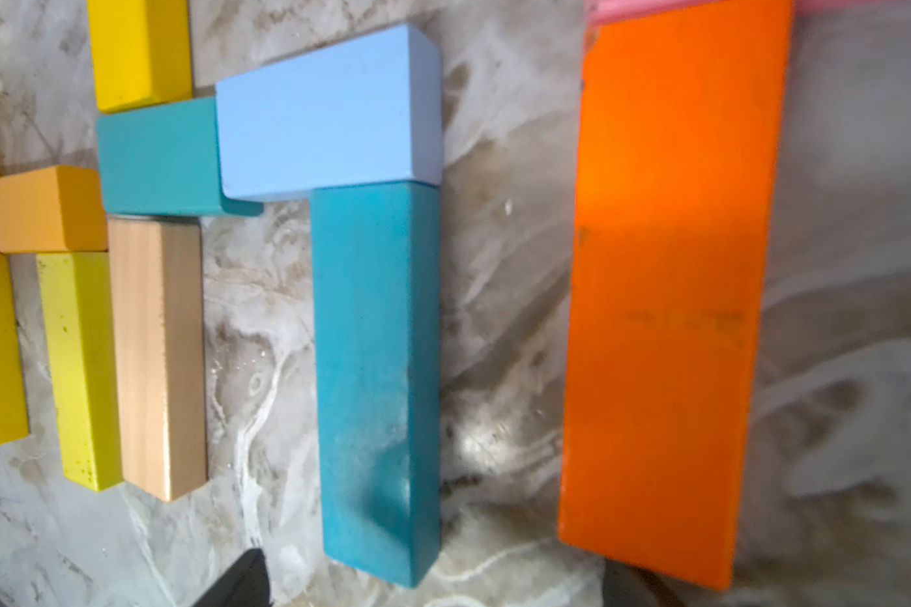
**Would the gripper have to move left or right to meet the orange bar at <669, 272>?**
right

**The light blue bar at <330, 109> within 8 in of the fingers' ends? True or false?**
True

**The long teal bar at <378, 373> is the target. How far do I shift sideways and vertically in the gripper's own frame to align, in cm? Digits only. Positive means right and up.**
-1.5, 3.2

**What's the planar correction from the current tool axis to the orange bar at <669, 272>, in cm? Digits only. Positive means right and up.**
3.8, 6.2

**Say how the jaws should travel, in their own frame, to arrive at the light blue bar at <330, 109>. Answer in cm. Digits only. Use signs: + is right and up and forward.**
-2.5, 8.4, 4.6

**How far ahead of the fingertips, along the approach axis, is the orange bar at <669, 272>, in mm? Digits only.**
6

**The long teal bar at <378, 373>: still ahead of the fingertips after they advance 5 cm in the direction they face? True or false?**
False

